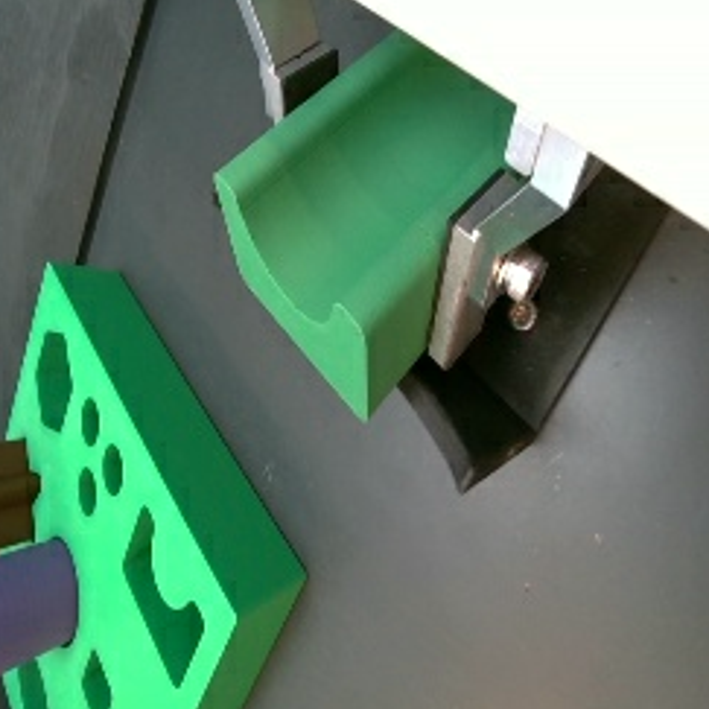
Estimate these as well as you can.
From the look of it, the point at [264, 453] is 0.258 m from the camera.
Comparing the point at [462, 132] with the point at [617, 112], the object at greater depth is the point at [462, 132].
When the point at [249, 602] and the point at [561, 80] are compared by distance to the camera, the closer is the point at [561, 80].
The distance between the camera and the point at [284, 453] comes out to 0.249 m.
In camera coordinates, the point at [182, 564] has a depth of 0.219 m.
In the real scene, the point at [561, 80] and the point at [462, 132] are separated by 0.098 m, point to point.
